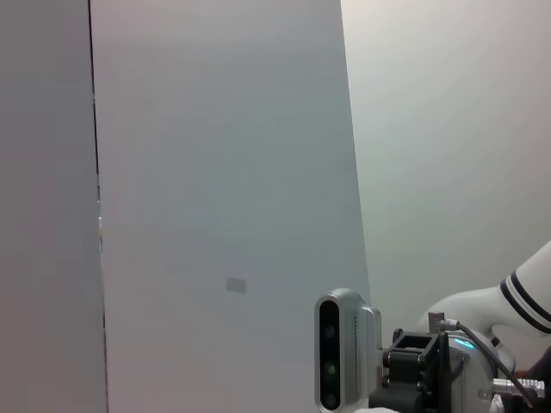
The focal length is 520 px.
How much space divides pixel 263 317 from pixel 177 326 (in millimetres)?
132

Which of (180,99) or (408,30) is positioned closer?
(180,99)

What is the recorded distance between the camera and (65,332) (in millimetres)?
698

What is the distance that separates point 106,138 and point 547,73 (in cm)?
204.8

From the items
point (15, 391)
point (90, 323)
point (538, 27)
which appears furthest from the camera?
point (538, 27)

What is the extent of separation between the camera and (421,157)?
7.381ft

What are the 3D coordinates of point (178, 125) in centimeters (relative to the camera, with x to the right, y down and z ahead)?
(-14.5, -13.4, 83.4)

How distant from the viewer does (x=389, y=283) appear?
2244 mm

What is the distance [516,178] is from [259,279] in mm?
1789

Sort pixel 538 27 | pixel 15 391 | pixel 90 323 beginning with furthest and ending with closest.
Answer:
1. pixel 538 27
2. pixel 90 323
3. pixel 15 391

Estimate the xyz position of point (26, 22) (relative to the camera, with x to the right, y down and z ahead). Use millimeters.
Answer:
(-314, -241, 684)

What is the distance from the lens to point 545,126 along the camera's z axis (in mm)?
2235

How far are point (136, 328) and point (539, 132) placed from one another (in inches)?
79.84

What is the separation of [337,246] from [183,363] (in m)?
0.295

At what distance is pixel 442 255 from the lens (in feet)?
7.319

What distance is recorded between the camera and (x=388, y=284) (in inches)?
88.44

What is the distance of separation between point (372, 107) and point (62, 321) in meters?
1.830

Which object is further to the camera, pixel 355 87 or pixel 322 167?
pixel 355 87

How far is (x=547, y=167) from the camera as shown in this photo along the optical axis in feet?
7.329

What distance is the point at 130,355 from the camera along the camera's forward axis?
0.801 metres

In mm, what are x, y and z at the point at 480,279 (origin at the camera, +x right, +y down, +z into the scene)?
(883, 293, 2215)

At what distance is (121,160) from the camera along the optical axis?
2.718 ft

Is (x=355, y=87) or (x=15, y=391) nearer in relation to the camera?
(x=15, y=391)
